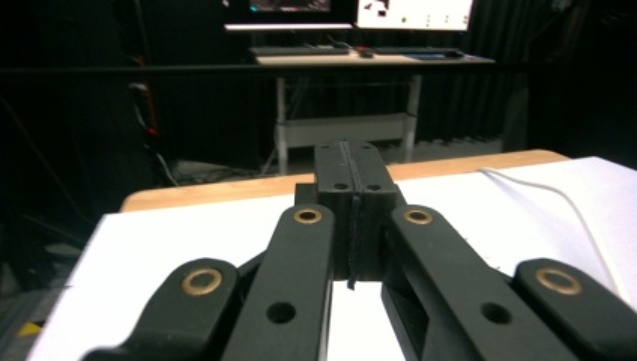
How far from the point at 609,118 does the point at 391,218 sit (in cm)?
142.7

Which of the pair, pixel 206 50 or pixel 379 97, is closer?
pixel 206 50

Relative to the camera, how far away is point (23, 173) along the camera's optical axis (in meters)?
1.067

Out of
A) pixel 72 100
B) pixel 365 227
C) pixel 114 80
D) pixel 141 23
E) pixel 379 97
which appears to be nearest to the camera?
pixel 365 227

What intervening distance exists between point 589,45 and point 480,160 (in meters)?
0.928

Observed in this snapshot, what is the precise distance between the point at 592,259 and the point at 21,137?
1.447 m

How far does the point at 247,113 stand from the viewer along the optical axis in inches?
78.14

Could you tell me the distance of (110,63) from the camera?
121.6 cm

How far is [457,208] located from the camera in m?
0.428

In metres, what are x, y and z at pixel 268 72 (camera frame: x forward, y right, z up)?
(1.086, -0.169, 0.359)

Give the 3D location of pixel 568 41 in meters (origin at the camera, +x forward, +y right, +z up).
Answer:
(1.158, 0.894, 0.499)

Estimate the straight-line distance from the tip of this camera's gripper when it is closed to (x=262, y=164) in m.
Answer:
2.056

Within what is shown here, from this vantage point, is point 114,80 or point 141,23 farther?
point 141,23

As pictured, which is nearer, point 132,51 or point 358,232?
point 358,232

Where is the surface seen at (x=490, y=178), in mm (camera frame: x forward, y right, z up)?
(515, 272, 4)

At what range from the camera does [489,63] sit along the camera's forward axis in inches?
52.35

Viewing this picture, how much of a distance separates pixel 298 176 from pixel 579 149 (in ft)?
3.956

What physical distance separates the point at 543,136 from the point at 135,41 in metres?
2.032

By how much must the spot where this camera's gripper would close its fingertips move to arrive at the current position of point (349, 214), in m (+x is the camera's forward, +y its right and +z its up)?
(-0.023, -0.002, -0.007)

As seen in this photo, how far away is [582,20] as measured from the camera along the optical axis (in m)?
1.107

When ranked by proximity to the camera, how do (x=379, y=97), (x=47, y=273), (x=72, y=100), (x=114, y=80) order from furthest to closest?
(x=379, y=97), (x=47, y=273), (x=72, y=100), (x=114, y=80)

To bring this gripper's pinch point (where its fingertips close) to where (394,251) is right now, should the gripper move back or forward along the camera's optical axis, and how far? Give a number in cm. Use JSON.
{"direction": "back", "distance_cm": 3.8}

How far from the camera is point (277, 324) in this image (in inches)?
2.10

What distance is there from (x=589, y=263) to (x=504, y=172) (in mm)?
230

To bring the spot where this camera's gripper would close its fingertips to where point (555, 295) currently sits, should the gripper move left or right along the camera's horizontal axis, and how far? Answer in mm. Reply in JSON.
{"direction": "right", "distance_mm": 29}

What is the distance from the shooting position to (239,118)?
78.82 inches

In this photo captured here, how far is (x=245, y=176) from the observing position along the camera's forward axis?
205.9cm
